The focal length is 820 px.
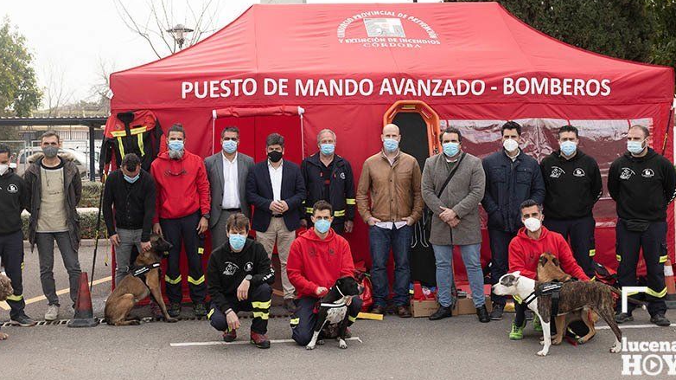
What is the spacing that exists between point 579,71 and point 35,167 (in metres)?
6.37

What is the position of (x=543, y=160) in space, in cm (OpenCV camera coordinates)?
(215, -31, 870)

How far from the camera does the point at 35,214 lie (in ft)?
27.8

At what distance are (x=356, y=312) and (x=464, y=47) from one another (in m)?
4.49

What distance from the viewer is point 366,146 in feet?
31.6

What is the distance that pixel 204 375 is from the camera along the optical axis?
21.2 feet

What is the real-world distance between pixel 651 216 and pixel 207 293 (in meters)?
4.42

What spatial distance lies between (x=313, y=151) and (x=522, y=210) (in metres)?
2.78

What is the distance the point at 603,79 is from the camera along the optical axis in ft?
32.7

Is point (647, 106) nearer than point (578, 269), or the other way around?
point (578, 269)

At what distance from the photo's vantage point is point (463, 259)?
28.0ft

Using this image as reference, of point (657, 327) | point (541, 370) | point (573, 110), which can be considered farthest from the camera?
point (573, 110)

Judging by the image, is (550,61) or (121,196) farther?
(550,61)

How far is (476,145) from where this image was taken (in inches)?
386

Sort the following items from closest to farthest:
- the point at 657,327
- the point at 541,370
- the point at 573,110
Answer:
the point at 541,370
the point at 657,327
the point at 573,110

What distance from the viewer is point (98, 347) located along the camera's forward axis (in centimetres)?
733

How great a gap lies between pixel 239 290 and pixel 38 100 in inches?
1583

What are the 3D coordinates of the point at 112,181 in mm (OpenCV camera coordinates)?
(-2346, -89, 8481)

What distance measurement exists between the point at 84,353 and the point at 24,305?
1774mm

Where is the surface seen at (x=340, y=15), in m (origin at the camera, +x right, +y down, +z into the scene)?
(0.03, -2.34, 10.97)

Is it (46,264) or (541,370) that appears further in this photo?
(46,264)

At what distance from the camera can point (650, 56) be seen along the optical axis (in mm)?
18108

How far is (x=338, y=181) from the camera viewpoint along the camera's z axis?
348 inches
